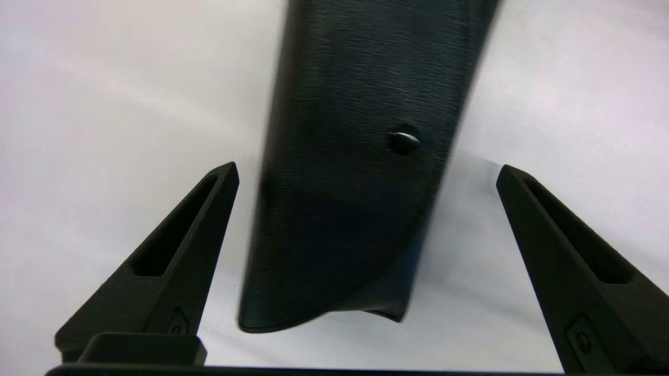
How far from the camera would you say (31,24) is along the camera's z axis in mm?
185

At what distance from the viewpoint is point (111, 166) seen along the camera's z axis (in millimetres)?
192

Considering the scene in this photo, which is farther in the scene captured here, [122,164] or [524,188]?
[122,164]

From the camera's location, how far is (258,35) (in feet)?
0.538

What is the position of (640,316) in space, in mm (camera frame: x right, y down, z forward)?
(62, 26, 69)

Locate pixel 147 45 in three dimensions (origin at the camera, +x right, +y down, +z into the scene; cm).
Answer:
(-9.8, -7.6, 17.5)

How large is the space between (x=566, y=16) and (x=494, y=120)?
1.97 inches

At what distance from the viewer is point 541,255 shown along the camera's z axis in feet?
0.319

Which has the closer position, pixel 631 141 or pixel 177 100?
pixel 631 141

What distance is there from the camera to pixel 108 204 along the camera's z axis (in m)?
0.196

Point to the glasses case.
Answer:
(349, 173)

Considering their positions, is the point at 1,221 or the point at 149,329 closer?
the point at 149,329

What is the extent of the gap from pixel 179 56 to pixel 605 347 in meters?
0.200

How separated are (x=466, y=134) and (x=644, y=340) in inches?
4.17

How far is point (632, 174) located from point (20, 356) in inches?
14.68

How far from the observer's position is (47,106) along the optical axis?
192 millimetres

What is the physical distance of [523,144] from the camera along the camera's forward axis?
0.498 ft

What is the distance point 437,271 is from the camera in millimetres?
168
